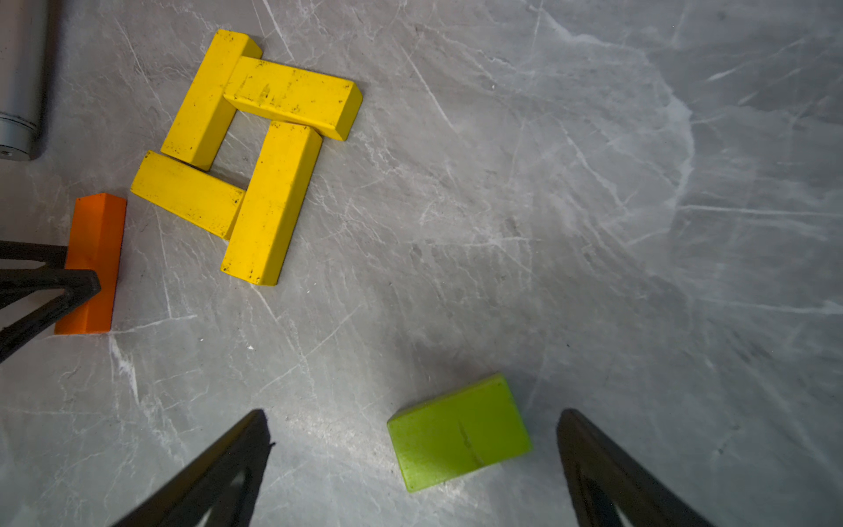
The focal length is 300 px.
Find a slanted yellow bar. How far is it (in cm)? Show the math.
Location: (261, 235)
Opposite edges: (247, 281), (297, 124)
Apparent size = √((297 - 247)² + (281 - 124)²) = 165 px
Physical size ≈ 9.0 cm
Depth = focal length × physical size / apparent size = 300 × 9.0 / 165 = 16.4 cm
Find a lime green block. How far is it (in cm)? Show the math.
Location: (463, 431)
Opposite edges: (396, 454), (517, 411)
Apparent size = √((517 - 396)² + (454 - 411)²) = 128 px
Physical size ≈ 5.7 cm
Depth = focal length × physical size / apparent size = 300 × 5.7 / 128 = 13.4 cm
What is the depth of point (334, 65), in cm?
19.6
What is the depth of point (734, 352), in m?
0.122
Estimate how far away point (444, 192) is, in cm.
16.3
